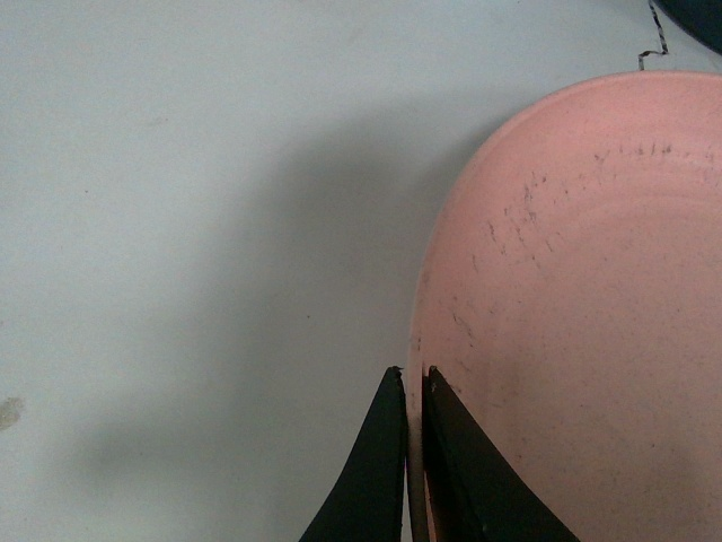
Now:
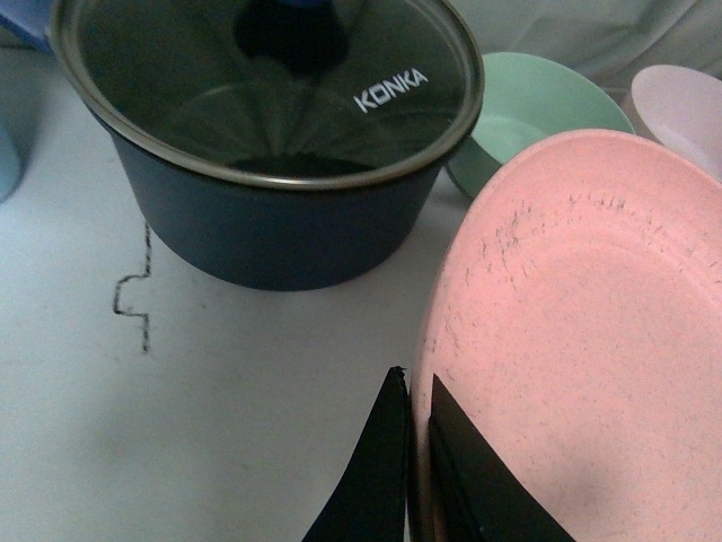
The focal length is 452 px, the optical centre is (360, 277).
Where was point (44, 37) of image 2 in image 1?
out of view
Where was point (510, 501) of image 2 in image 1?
on the gripper
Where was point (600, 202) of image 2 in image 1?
moved
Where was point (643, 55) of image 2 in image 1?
out of view
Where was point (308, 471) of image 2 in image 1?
out of view
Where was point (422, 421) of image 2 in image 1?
on the gripper
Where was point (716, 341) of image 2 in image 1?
out of view
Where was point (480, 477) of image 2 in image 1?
on the gripper
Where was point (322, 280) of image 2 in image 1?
out of view
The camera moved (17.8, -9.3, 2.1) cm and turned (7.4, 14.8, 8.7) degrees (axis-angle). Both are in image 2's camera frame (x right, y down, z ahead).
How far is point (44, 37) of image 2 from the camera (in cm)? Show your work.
In image 1: out of view, so can't triangulate
Estimated depth ≈ 18.9 cm
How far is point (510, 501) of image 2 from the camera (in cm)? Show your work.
In image 1: it moves with the camera, so can't triangulate
Estimated depth ≈ 6.4 cm
